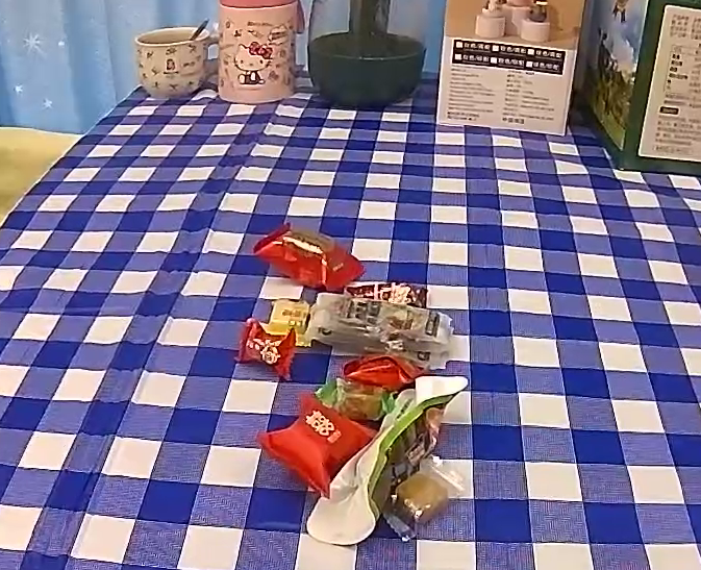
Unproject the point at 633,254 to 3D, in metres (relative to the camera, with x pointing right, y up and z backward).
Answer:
(0.213, 0.026, -0.566)

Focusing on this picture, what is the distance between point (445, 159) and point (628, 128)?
0.17 m

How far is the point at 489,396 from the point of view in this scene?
17.12 inches

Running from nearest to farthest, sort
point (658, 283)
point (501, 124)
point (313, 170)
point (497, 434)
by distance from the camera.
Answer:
point (497, 434)
point (658, 283)
point (313, 170)
point (501, 124)

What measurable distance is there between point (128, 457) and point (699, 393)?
0.33m

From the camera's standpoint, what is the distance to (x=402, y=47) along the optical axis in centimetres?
80.3

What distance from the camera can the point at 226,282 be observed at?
0.53 m

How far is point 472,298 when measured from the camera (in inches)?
20.36

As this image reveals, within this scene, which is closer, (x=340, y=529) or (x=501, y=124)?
(x=340, y=529)

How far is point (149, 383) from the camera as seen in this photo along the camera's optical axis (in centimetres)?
44.7

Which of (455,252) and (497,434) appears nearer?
(497,434)

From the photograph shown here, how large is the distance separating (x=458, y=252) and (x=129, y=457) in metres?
0.28

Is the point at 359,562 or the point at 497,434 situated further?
the point at 497,434

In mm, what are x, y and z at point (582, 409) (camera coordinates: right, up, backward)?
(131, -69, -424)

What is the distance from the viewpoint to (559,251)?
0.56 metres

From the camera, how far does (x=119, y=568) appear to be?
0.34 metres

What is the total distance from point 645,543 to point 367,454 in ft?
0.47

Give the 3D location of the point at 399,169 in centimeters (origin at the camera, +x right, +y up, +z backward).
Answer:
(4.0, 10.1, -67.7)

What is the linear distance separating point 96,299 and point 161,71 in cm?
39.0

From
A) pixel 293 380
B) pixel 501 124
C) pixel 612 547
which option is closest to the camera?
pixel 612 547

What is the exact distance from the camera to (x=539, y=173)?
67.3 centimetres

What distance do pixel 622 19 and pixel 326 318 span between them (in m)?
0.43

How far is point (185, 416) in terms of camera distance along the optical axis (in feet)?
1.40
